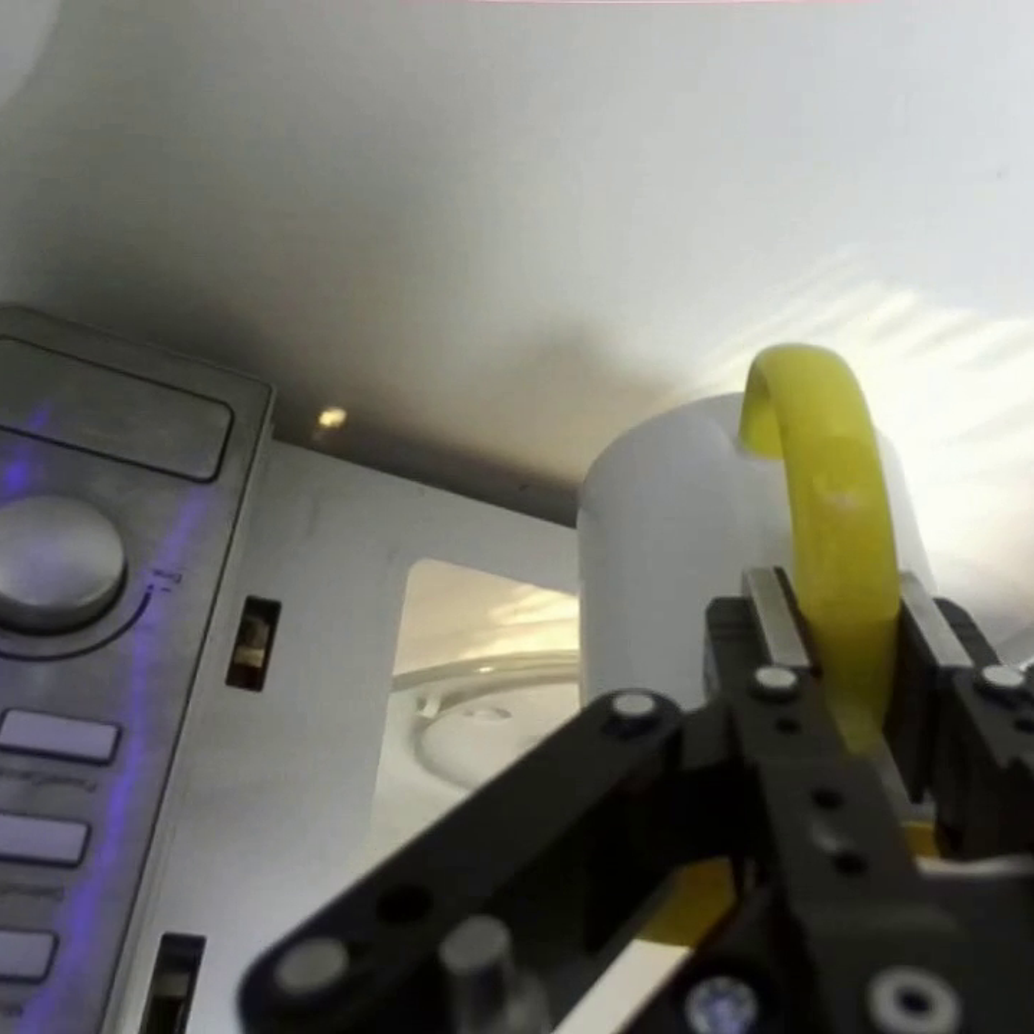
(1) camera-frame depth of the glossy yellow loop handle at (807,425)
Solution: Maybe 17 centimeters.
